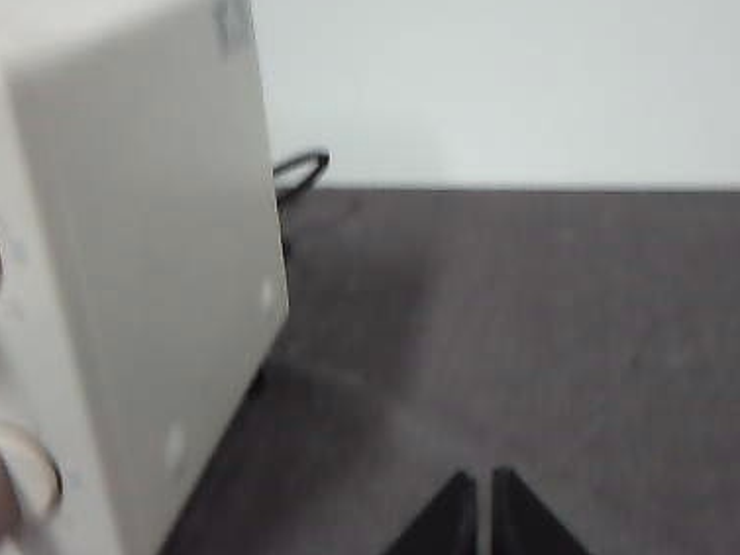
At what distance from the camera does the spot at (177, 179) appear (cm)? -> 32.2
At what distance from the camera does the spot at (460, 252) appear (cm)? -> 61.3
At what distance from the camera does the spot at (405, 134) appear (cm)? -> 72.5
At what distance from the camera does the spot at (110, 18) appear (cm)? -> 28.0
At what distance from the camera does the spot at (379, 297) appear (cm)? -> 55.6
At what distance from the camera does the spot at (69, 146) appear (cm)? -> 25.0
